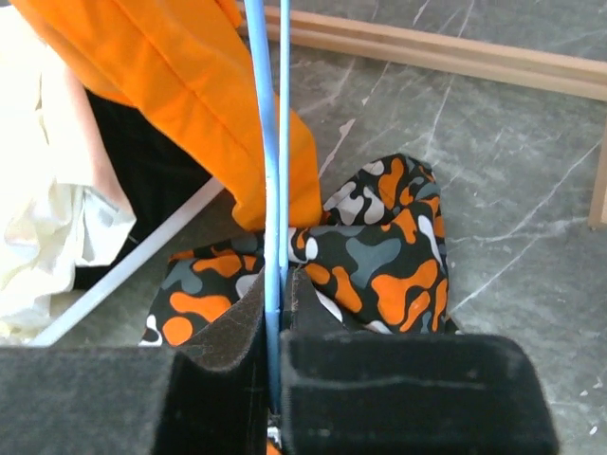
Query: How much distance separates the camera from the spot at <17, 81>?
Result: 34.7 cm
Query: Quick one: depth of the spot at <248, 256>?
Result: 34.9 cm
Query: Compute the depth of the spot at <397, 142> in camera coordinates.
Result: 43.3 cm
Query: Camera distance of the spot at <30, 244>?
Result: 32.8 cm
Query: What's the camera depth reading for the spot at <280, 280>?
Result: 12.5 cm
